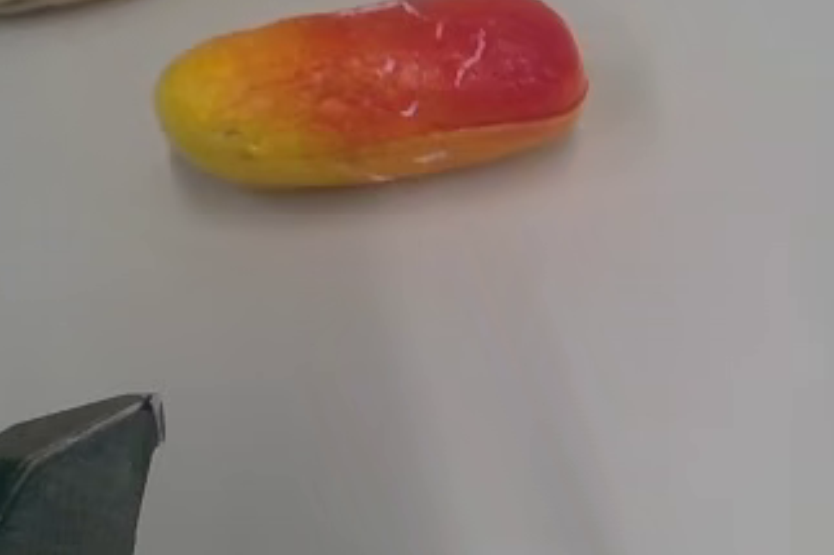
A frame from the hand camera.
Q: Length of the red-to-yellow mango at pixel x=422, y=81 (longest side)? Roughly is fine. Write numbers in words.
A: Eleven centimetres.
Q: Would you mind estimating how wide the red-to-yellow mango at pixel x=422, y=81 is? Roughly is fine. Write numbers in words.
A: Four centimetres.
